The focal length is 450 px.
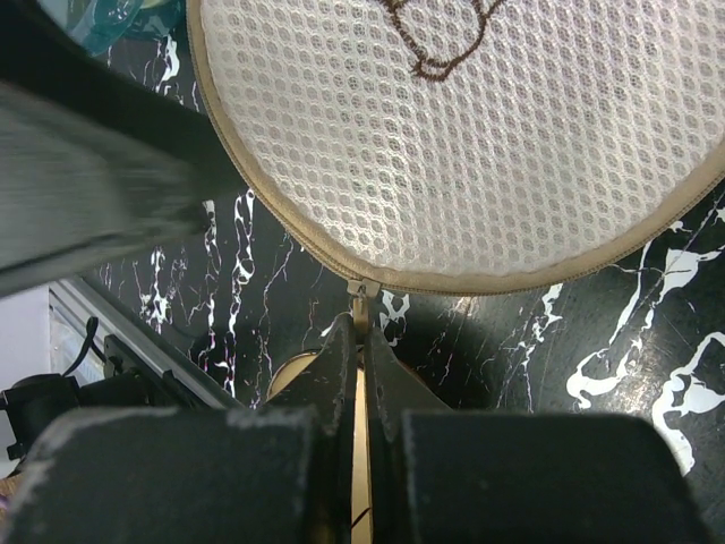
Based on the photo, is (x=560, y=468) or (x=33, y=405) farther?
(x=33, y=405)

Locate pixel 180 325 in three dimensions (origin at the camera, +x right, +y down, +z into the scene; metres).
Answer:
(-0.201, 0.053, 0.476)

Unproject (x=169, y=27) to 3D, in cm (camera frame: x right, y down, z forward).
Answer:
(-18.2, -22.9, 40.3)

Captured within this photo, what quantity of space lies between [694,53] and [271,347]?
0.34 metres

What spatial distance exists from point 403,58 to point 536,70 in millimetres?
35

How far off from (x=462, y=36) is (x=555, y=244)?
6.1 centimetres

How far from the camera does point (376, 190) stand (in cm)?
12.5

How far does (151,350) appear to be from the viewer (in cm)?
52.4

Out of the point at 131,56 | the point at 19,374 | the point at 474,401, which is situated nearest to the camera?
the point at 474,401

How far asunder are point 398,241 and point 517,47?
0.194ft

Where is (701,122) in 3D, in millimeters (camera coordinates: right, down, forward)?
(85, -39, 112)

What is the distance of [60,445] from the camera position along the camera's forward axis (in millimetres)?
31

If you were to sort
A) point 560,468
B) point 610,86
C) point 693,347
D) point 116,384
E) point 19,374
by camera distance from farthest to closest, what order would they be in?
point 19,374 → point 116,384 → point 693,347 → point 610,86 → point 560,468

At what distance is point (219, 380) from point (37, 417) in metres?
0.17

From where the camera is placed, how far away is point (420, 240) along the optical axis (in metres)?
0.12

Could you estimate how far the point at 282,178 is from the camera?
132 mm

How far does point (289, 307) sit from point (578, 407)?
0.22m

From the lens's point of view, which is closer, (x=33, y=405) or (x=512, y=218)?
(x=512, y=218)

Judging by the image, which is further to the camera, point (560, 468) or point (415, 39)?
point (415, 39)

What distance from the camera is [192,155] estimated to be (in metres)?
0.16

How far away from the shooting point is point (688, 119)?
0.11 meters

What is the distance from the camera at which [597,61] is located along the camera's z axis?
0.11 meters

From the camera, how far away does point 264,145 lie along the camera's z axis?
131 millimetres
